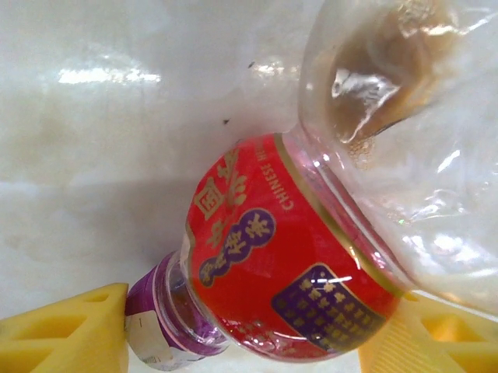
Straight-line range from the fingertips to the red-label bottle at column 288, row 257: 0.039m.
